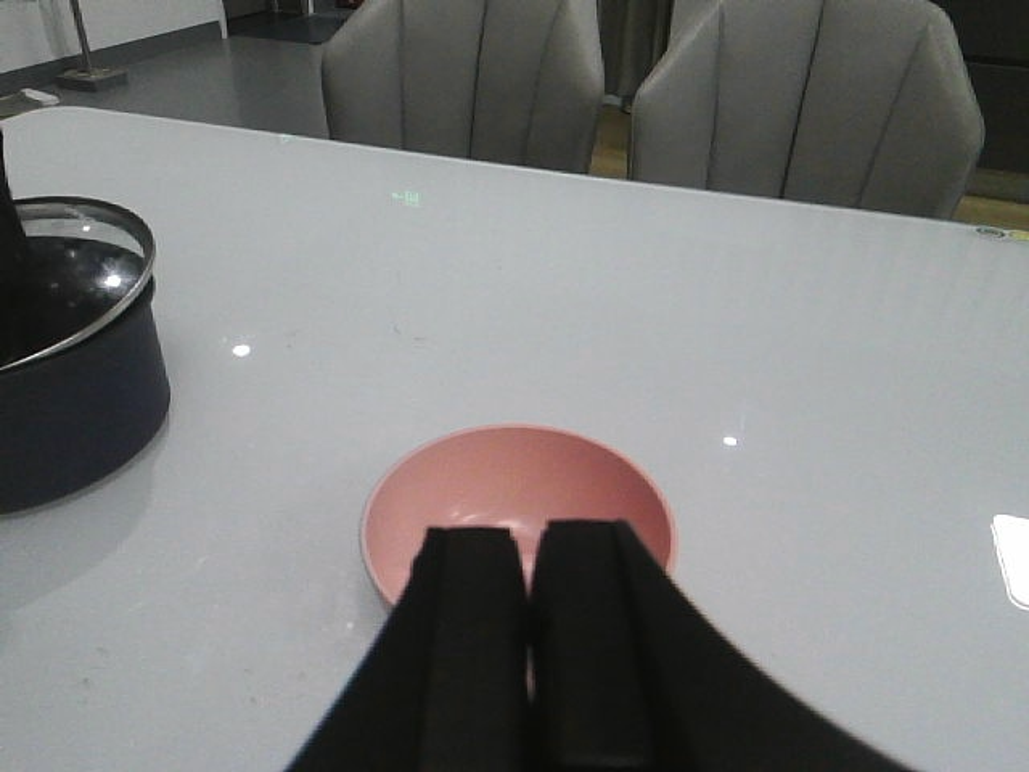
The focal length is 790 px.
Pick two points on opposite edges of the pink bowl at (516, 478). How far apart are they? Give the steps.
Physical size ≈ 13.5 cm
Edge pixels: (362, 524), (656, 488)
Size in the image = √((656 - 362)² + (524 - 488)²) = 296 px
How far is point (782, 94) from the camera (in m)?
1.22
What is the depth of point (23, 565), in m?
0.39
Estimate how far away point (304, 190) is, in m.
0.82
